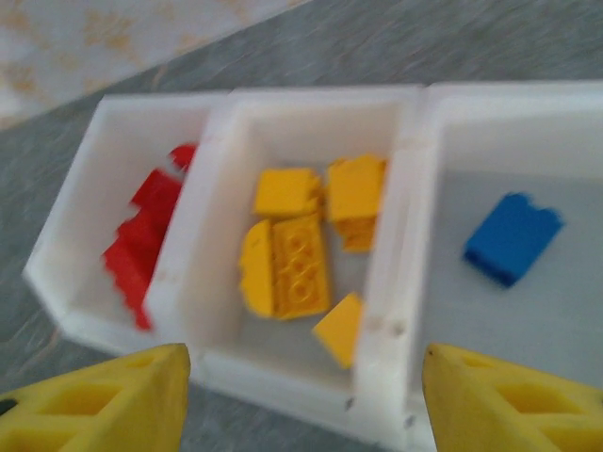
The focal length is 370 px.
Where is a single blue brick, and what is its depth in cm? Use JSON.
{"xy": [511, 238], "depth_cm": 19.5}
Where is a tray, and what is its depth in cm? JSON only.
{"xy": [385, 283], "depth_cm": 16.2}
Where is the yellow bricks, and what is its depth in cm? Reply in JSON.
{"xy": [293, 249], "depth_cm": 24.4}
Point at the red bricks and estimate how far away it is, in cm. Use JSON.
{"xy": [142, 231], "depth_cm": 27.8}
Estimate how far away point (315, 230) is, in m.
0.243
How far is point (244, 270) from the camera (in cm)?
24.0
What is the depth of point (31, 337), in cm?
33.1
